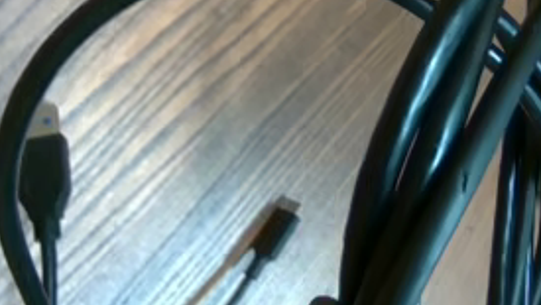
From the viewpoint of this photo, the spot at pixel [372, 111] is 33.3 centimetres away.
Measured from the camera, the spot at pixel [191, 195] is 28.3 centimetres away.
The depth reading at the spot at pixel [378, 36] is 32.7 centimetres.
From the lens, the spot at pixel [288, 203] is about 31.3 centimetres away.
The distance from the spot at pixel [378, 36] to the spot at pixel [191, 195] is 12.7 centimetres.
